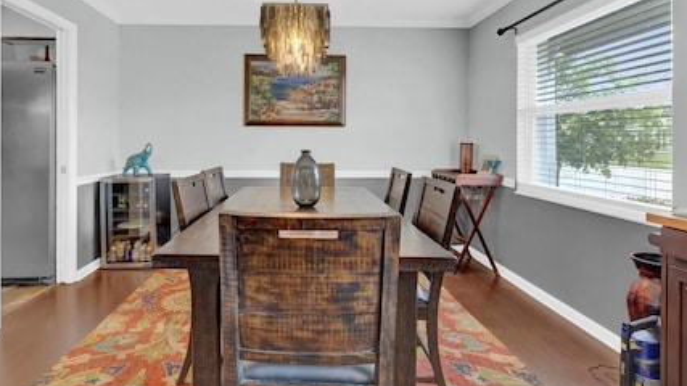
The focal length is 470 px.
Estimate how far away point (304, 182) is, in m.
2.379
